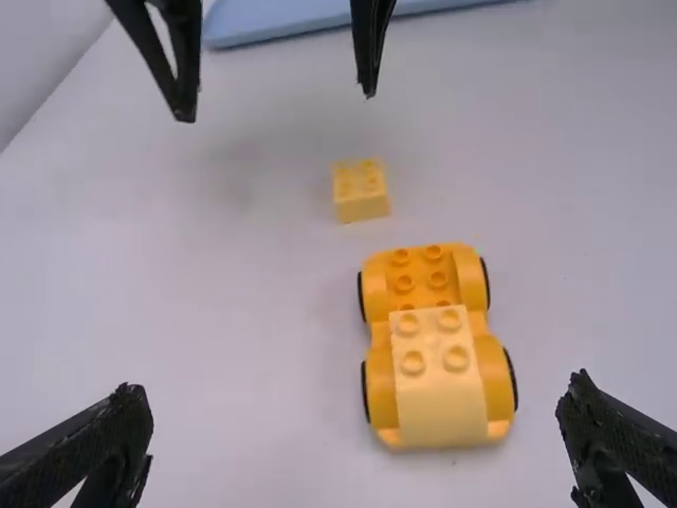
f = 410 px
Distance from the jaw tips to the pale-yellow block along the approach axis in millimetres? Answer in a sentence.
The remaining forward travel before the fingers are even with the pale-yellow block is 45 millimetres.

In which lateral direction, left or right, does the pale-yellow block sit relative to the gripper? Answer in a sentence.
Relative to my fingers, the pale-yellow block is on my right.

